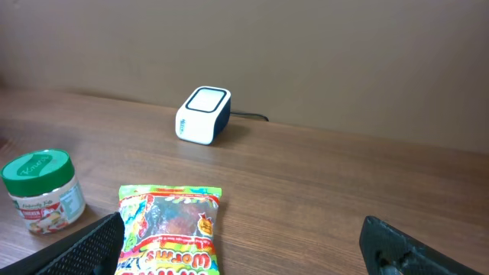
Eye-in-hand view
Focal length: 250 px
- Would the claim 'the white barcode scanner sits to the left of the green-lidded jar from the camera's view' be a mistake?
- yes
- Does the candy bag @ x=169, y=213 come before or after the image centre in a right-to-left scan?
- after
- Splitting the image with a vertical line between the green-lidded jar and the white barcode scanner, is the green-lidded jar in the right or left part?
- left
- Dragging the candy bag @ x=169, y=213 to the left in the image: toward the centre or away from the centre?
- away from the centre
- If you convert top-origin pixel y to y-up coordinates using y' = height - y, which has the larger y', the white barcode scanner or the green-lidded jar?
- the white barcode scanner
- Scanning the photo bottom row first and moving up, which gets encountered earlier, the white barcode scanner or the green-lidded jar?
- the green-lidded jar
